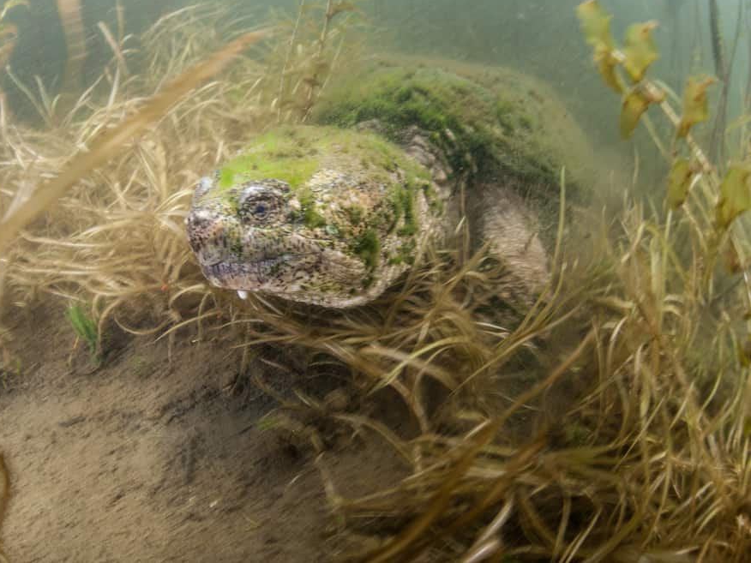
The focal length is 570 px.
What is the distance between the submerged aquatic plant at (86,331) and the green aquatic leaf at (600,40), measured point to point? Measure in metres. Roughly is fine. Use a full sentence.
The estimated distance from the green aquatic leaf at (600,40) to the submerged aquatic plant at (86,331) is 0.32 m.
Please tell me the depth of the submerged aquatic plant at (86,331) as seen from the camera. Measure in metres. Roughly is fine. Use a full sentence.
Along the camera's viewing axis, the submerged aquatic plant at (86,331) is 0.34 m out.
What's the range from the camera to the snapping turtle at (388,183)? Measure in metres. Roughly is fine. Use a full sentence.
From where the picture was taken, the snapping turtle at (388,183) is about 0.32 m away.
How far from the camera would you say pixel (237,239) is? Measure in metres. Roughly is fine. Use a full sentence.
The depth of pixel (237,239) is 0.29 m.
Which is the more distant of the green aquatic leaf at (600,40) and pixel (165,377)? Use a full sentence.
When the green aquatic leaf at (600,40) and pixel (165,377) are compared by camera distance, the farther is pixel (165,377).
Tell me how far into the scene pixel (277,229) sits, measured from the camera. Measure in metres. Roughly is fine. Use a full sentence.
From the lens, pixel (277,229) is about 0.29 m away.
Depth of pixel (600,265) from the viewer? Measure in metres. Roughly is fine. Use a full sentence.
Seen from the camera, pixel (600,265) lies at a depth of 0.33 m.
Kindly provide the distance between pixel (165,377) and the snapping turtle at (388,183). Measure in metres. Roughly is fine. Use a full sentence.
A string stretched from pixel (165,377) to the snapping turtle at (388,183) would measure 0.17 m.
